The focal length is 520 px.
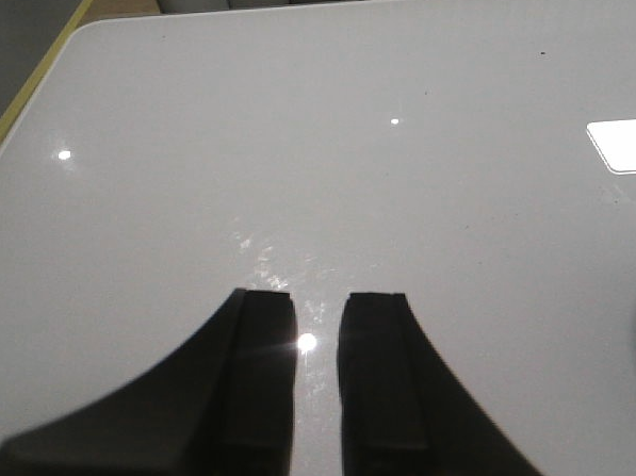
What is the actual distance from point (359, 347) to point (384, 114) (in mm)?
493

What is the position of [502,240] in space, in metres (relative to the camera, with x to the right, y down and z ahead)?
(0.152, 0.002, 0.432)

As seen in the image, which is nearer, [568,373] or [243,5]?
[568,373]

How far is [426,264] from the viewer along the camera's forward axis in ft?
1.384

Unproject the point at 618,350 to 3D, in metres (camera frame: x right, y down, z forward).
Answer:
(0.205, 0.077, 0.362)

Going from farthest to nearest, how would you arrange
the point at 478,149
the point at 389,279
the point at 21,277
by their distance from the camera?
the point at 478,149 → the point at 21,277 → the point at 389,279

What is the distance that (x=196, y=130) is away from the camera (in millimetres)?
565

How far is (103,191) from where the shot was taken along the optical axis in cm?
51.0

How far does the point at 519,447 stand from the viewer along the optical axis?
0.327 metres

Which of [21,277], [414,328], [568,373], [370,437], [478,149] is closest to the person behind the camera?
[370,437]

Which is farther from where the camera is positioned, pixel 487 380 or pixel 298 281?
pixel 298 281

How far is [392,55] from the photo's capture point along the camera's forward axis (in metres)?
0.635

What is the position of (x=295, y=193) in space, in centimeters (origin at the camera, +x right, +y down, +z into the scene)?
(-2.1, -4.2, 48.8)

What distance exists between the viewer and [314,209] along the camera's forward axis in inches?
18.62

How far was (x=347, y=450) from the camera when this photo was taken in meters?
0.079

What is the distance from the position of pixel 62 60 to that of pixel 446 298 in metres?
0.591

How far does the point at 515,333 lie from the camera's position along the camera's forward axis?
1.232ft

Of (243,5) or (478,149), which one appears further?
(243,5)

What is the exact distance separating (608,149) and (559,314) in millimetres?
206

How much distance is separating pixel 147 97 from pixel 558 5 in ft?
1.807

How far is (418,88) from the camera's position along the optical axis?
23.04 inches

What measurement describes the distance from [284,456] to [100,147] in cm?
54.7

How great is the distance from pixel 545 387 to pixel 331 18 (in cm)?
55.6
